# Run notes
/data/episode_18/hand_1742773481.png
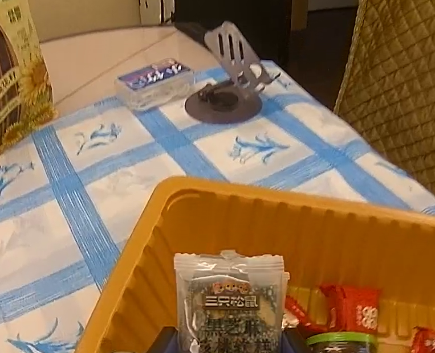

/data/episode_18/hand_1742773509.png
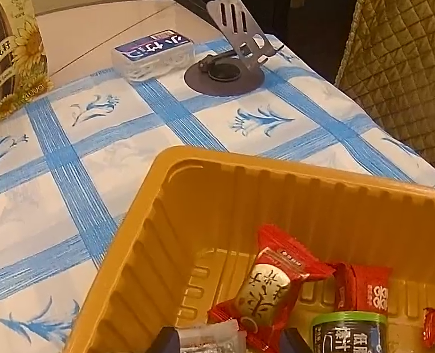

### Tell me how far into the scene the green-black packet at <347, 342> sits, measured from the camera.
Approximately 0.214 m.

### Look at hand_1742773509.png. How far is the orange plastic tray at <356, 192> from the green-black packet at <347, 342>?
Around 0.090 m.

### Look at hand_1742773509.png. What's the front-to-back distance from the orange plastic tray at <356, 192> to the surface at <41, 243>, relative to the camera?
Just about 0.050 m.

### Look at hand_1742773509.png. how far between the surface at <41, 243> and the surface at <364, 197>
Roughly 0.230 m.

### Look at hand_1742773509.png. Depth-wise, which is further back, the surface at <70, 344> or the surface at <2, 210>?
The surface at <2, 210>, I'd say.

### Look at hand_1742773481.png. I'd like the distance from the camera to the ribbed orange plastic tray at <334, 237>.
The depth is 0.268 m.

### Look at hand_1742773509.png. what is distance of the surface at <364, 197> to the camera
That's 0.248 m.

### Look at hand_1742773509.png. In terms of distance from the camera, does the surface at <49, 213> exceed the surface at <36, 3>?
no

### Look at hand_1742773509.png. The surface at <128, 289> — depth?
Roughly 0.206 m.

